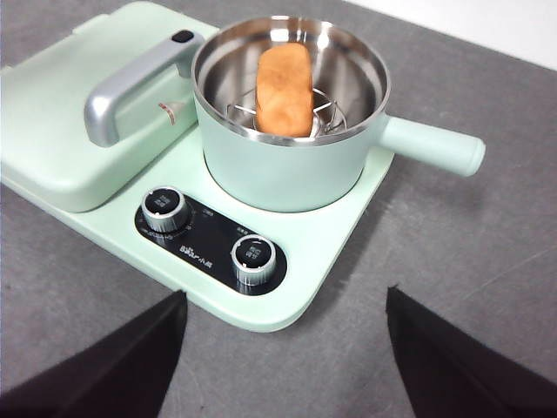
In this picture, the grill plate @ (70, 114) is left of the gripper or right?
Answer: left
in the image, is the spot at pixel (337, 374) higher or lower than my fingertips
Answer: lower
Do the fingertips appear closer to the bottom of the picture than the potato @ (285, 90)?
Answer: yes
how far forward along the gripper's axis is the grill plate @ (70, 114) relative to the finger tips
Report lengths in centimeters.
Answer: 24.2 cm
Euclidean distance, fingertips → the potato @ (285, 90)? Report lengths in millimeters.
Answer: 217 mm
